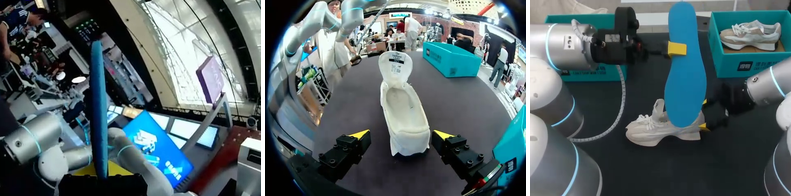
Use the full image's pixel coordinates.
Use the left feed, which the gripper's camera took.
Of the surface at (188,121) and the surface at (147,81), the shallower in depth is the surface at (188,121).
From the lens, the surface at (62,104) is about 3.99 m away.
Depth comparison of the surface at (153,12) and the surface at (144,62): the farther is the surface at (144,62).
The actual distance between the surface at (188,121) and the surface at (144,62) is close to 3.41 m.
